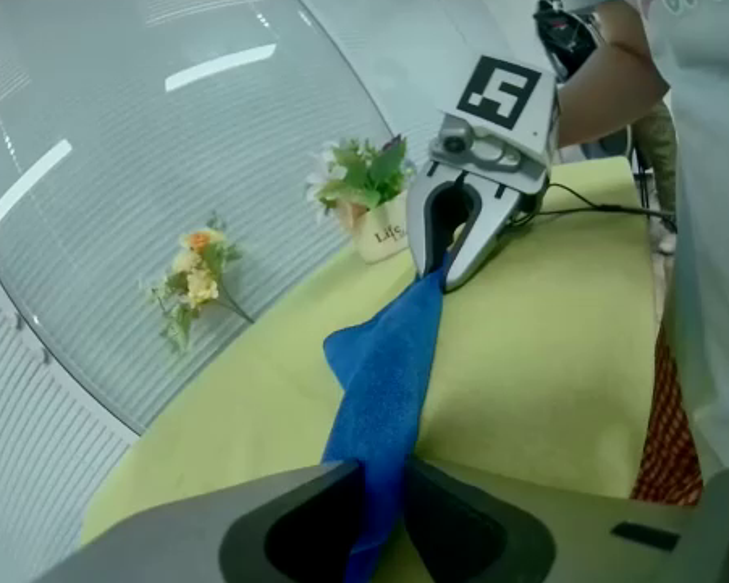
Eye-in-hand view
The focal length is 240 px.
> whether point (532, 325) is farther from the viewer than point (201, 315)
(Y/N)
N.
> At what distance from the camera does point (316, 128) appear?
Roughly 0.608 meters.
> what is distance of point (220, 189) to the camera
Roughly 0.490 meters.
> Tell me: point (464, 391) or point (453, 467), which is nearer the camera?
Point (453, 467).
> please estimate depth for point (585, 331)
Roughly 0.111 meters.
> What's the as-the-crow-flies distance from point (453, 467) to point (585, 331)?
Roughly 0.110 meters.
